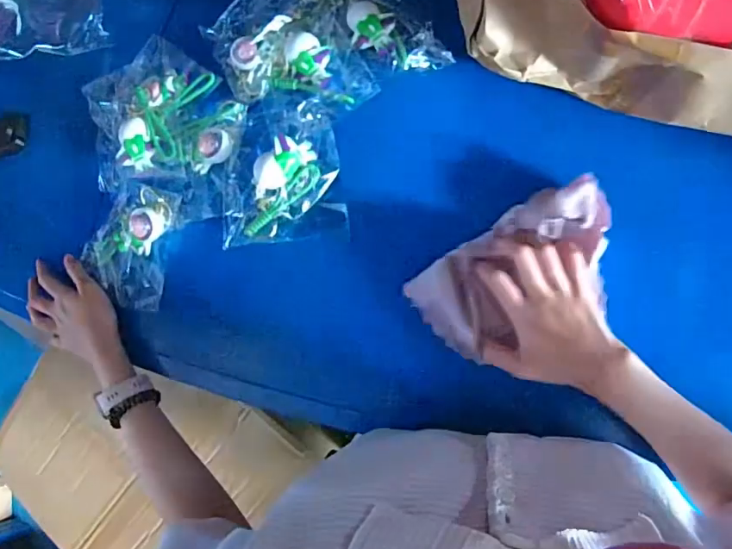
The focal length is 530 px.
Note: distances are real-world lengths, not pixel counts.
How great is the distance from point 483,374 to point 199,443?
0.452 meters

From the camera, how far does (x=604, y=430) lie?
15.33 inches

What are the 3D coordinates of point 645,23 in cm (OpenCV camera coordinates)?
(18.4, -16.6, 28.8)

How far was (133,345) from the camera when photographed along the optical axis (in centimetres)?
48.2

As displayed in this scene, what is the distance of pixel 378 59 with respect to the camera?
47.8cm

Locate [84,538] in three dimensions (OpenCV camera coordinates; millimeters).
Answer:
(-501, 468, 751)

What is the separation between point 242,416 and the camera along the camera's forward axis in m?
0.771

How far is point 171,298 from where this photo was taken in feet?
1.579

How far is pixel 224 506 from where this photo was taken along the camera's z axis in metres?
0.414

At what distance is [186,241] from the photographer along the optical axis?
1.572 ft

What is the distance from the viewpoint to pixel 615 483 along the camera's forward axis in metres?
0.262

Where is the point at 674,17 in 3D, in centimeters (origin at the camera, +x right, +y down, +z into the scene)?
(20.3, -17.0, 27.8)

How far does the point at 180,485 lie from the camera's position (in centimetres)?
40.5
